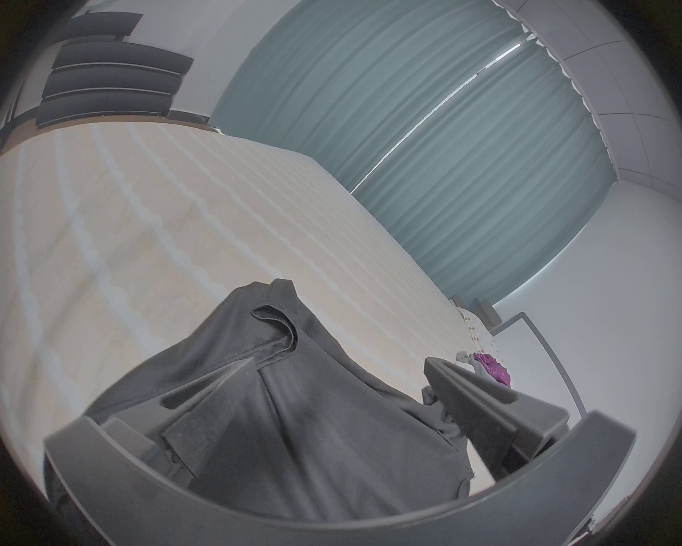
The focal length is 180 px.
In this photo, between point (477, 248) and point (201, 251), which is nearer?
point (201, 251)

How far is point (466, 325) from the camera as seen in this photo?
1126 millimetres

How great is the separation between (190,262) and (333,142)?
144.9 cm

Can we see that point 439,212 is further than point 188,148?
Yes

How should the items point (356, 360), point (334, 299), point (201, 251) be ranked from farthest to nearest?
point (334, 299) > point (356, 360) > point (201, 251)

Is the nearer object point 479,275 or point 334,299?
point 334,299

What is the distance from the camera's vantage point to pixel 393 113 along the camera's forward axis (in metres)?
1.031

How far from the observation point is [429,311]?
657 millimetres

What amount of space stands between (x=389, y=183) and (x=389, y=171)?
0.296 feet

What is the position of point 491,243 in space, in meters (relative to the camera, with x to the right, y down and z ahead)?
(1.270, -0.245, 1.269)

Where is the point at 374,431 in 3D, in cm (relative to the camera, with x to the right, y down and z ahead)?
(3.9, 18.2, 17.0)

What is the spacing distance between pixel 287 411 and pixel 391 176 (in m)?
1.458

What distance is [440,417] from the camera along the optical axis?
0.233m

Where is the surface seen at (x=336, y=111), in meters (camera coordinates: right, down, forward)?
(-0.032, -1.210, 1.103)

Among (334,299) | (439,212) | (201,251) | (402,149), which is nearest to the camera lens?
(201,251)

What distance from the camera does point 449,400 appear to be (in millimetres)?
65

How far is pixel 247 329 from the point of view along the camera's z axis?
5.76 inches

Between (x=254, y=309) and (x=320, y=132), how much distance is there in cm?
152.8

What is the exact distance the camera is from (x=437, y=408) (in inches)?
9.43

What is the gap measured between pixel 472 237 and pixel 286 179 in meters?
1.473

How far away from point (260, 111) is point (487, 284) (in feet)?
8.352

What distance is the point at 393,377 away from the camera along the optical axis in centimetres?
26.8

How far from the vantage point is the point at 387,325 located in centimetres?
36.0
